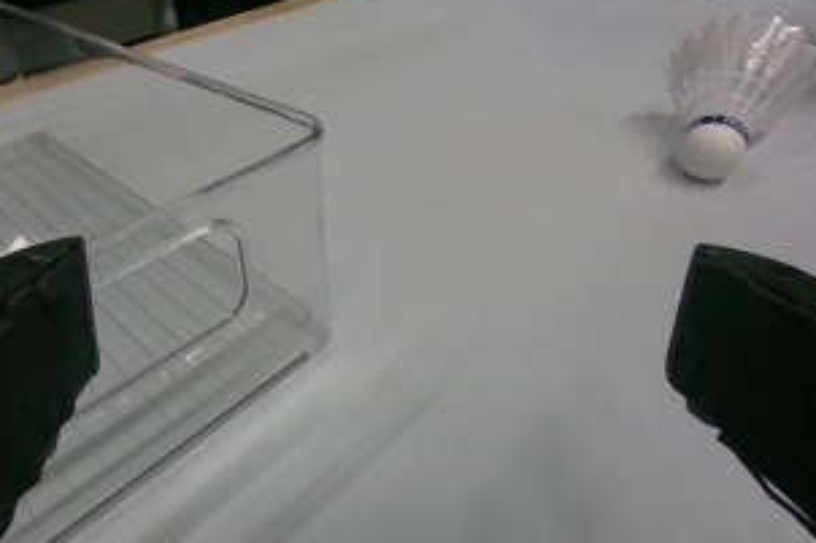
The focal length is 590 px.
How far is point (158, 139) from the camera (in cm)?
23.4
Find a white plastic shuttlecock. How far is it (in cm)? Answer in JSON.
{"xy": [741, 63], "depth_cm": 27.2}
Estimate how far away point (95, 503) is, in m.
0.156
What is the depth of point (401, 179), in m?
0.285
